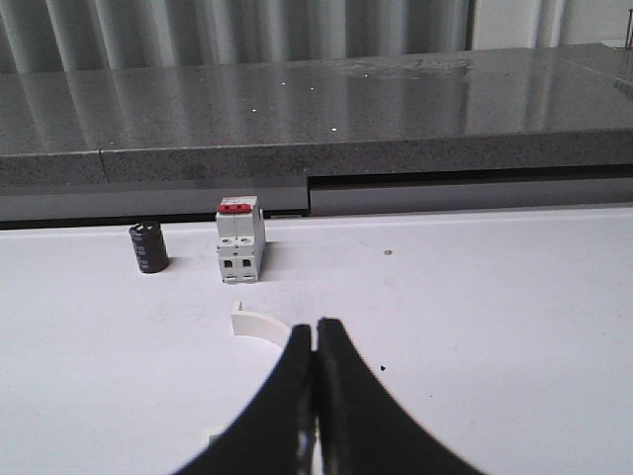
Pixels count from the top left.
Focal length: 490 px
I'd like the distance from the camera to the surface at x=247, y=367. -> About 37.2 centimetres.
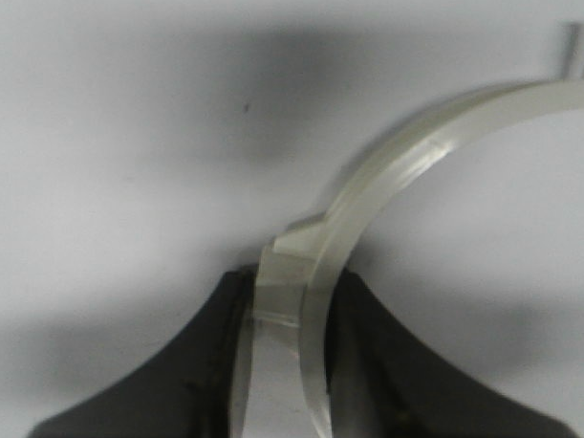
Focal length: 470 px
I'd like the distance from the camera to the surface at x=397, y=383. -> About 7.2 centimetres.
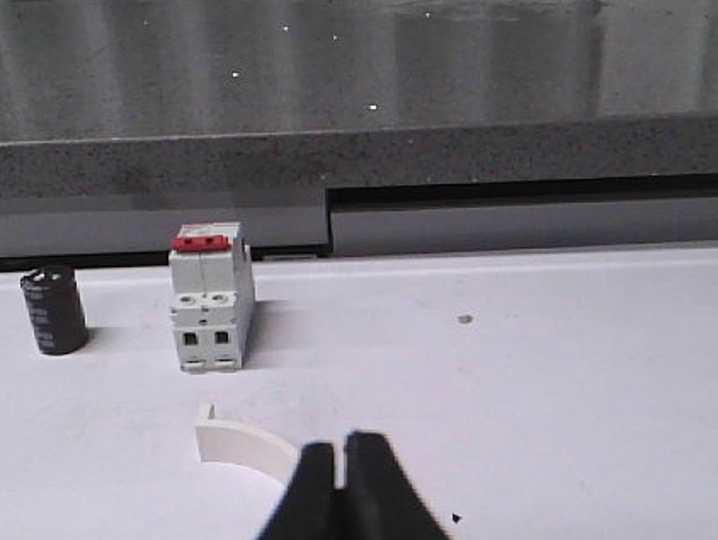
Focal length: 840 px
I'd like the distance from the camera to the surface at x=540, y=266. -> About 56.6 centimetres.
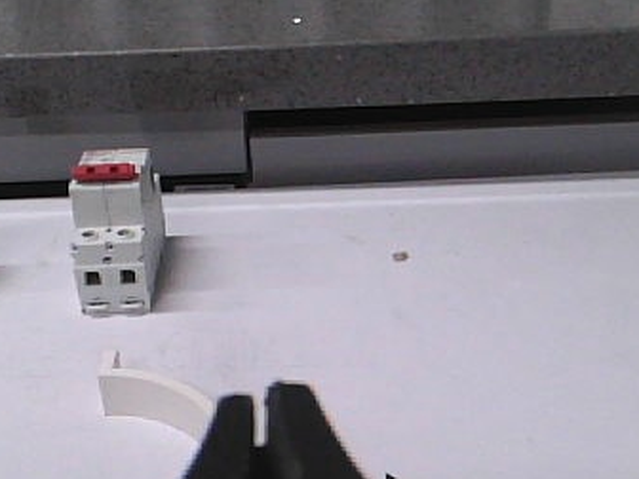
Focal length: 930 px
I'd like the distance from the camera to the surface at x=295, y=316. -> About 46.6 centimetres.
